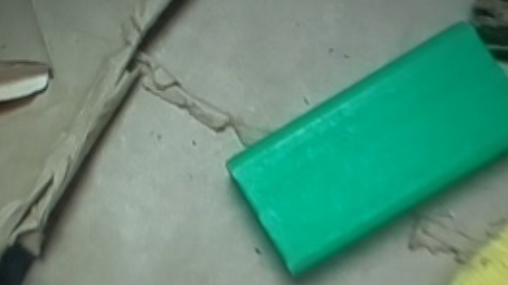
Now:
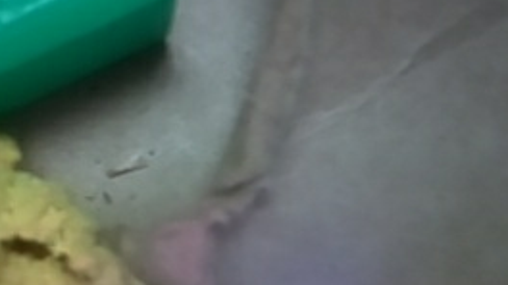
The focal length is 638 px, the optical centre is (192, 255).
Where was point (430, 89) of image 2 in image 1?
out of view
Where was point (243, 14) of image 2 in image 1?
out of view
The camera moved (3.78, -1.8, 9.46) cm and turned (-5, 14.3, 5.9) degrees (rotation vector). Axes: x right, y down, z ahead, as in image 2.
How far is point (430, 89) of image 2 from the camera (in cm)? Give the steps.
Same point in image 1: out of view, so can't triangulate
Estimated depth ≈ 5.7 cm
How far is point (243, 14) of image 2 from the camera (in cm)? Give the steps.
Same point in image 1: out of view, so can't triangulate
Estimated depth ≈ 6.1 cm
